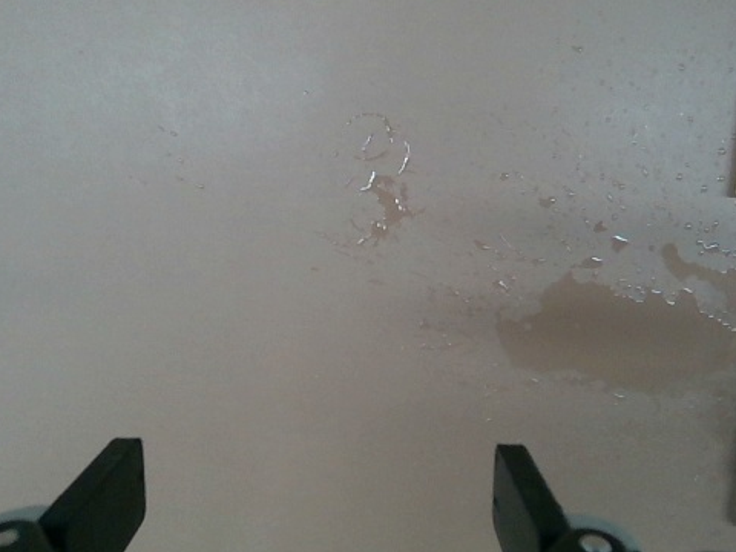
[request] How far from the camera would you say the spot at pixel [476, 42] is? (Unit: inches) Tell me briefly.
[reply] Its depth is about 21.5 inches.
[request] How far back from the lens is the spot at pixel [699, 174]? (Unit: inches) Tell me briefly.
[reply] Its depth is about 22.5 inches.
[request] Measure the spot at pixel [413, 459] to the spot at pixel [491, 497], straight line. (Unit: inches) Tell me briefly.
[reply] It's about 3.7 inches.
[request] What's the camera depth reading for the spot at pixel [413, 459]? (Unit: inches) Tell me briefly.
[reply] I'd say 25.1 inches.
[request] Between the spot at pixel [121, 456] and the spot at pixel [124, 402], which is nearer the lens? Tell me briefly.
[reply] It looks like the spot at pixel [121, 456] is nearer.
